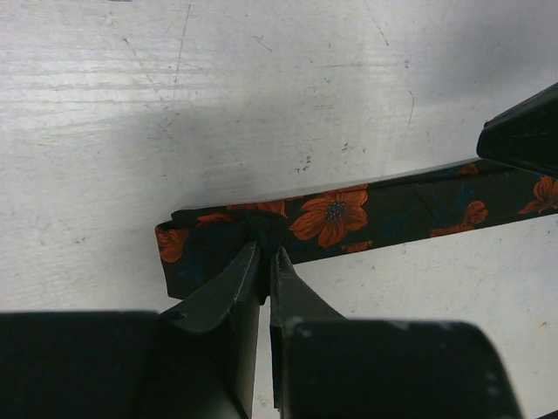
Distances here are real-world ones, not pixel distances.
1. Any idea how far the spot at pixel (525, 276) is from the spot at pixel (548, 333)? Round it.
The vector from the spot at pixel (525, 276) to the spot at pixel (548, 333) has a length of 3 inches.
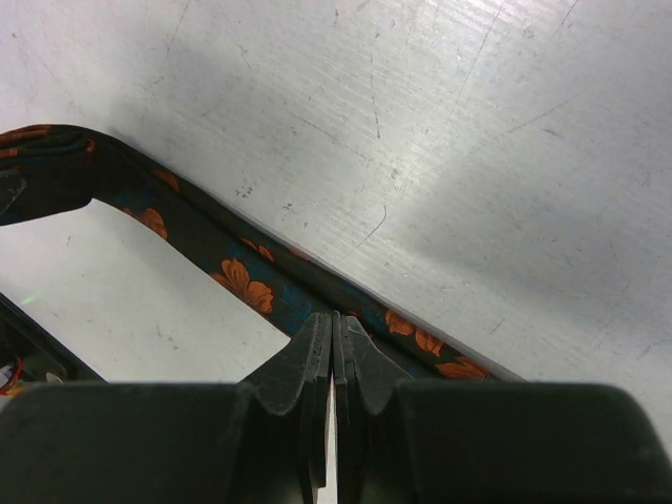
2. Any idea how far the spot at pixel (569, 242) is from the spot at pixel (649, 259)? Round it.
The vector from the spot at pixel (569, 242) to the spot at pixel (649, 259) has a length of 1 inch.
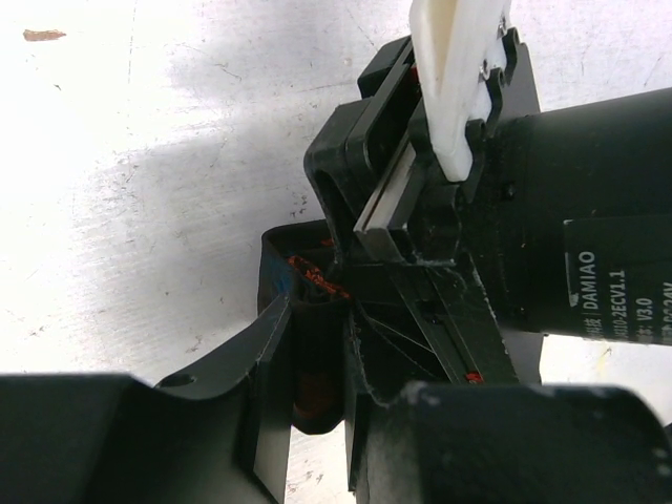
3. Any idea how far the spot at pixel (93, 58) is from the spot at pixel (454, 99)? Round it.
The vector from the spot at pixel (93, 58) to the spot at pixel (454, 99) has a length of 5 inches.
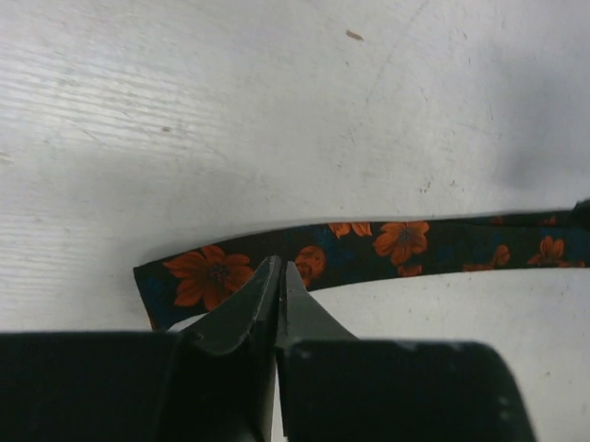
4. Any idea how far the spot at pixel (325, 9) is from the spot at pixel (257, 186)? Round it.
The vector from the spot at pixel (325, 9) to the spot at pixel (257, 186) has a length of 4 inches.
